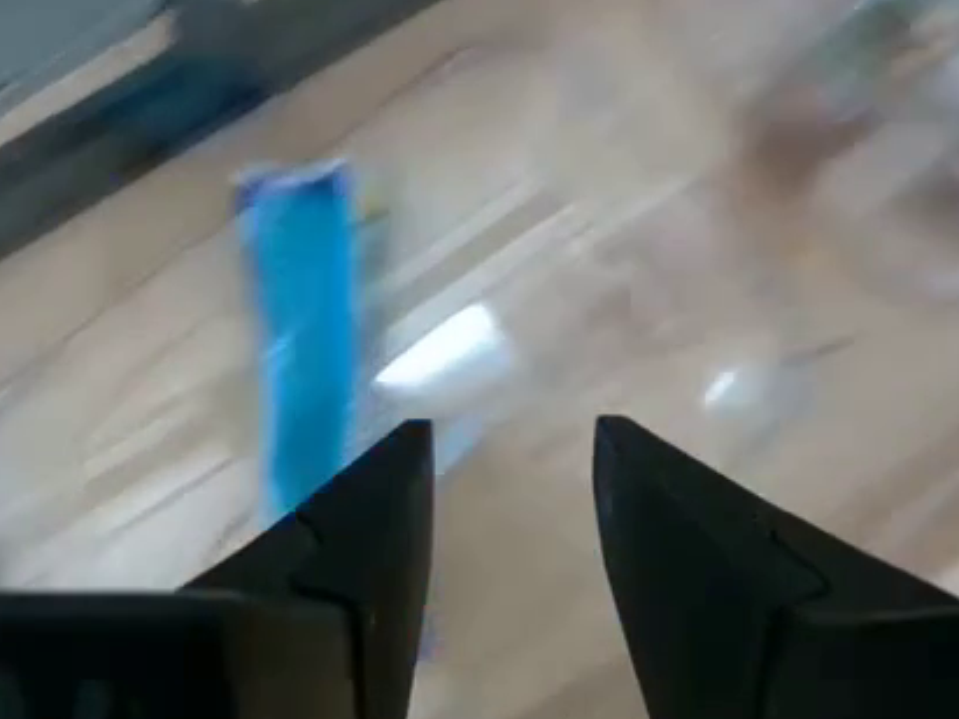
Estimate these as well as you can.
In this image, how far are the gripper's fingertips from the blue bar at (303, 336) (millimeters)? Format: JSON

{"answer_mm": 122}

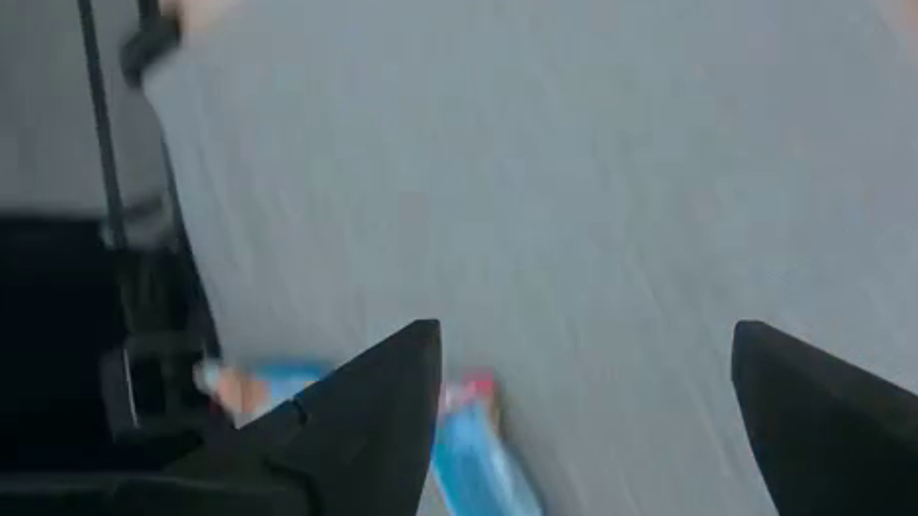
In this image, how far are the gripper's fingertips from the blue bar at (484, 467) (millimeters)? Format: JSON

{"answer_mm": 179}

